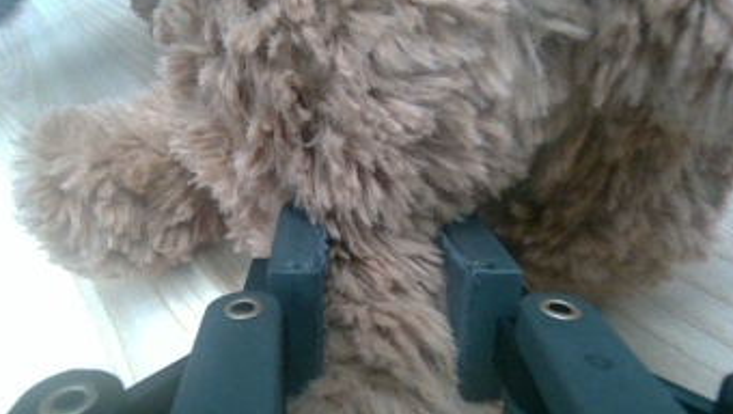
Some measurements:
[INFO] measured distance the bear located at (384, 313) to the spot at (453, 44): 48 mm.
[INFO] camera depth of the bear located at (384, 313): 84 mm.
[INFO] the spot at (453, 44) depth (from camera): 80 mm.
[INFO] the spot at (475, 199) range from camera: 93 mm.
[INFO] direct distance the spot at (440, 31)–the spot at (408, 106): 14 mm.
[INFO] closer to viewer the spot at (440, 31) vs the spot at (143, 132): The spot at (440, 31).
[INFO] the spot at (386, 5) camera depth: 80 mm.
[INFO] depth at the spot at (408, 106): 82 mm.
